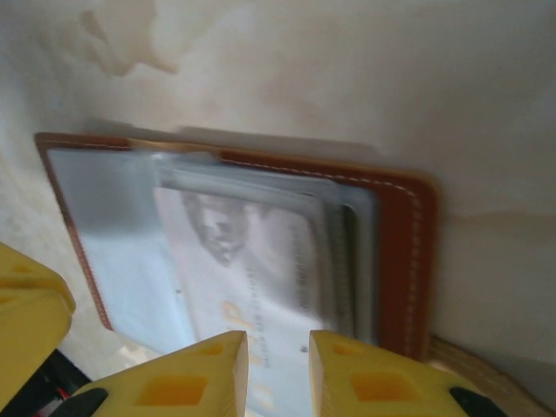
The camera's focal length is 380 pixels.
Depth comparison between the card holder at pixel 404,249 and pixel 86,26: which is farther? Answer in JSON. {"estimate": "pixel 86,26"}
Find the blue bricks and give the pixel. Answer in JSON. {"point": null}
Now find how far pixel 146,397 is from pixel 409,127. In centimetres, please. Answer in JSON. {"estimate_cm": 6.9}
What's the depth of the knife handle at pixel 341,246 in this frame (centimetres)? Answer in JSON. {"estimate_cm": null}
